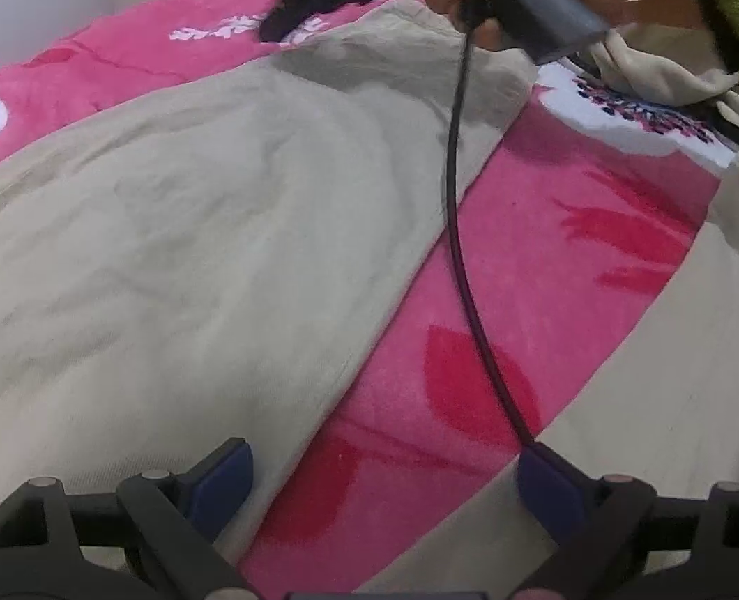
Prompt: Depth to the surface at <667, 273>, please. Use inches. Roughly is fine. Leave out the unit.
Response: 8

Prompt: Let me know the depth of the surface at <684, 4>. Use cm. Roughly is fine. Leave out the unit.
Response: 19

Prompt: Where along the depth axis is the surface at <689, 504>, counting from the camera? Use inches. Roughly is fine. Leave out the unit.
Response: 3

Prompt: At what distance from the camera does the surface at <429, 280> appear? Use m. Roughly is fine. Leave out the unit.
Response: 0.20

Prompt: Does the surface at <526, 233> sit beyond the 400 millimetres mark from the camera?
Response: No

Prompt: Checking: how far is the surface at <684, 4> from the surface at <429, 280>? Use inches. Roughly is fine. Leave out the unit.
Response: 8

